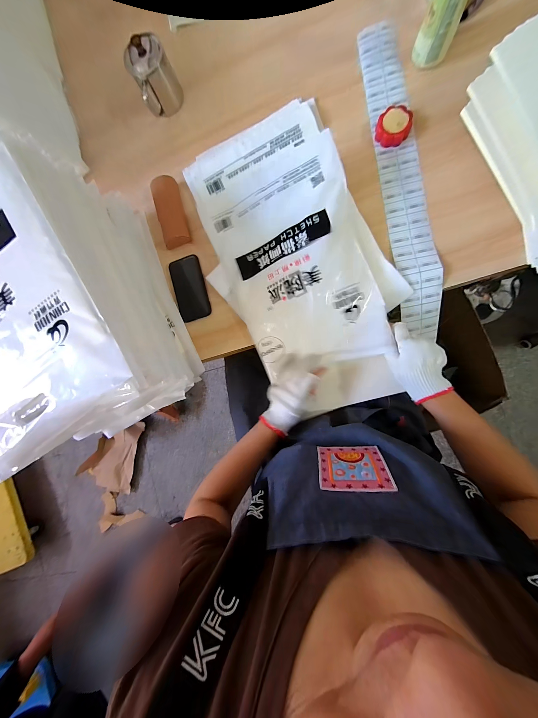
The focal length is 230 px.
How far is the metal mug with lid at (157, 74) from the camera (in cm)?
52.9
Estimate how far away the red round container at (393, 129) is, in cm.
47.6
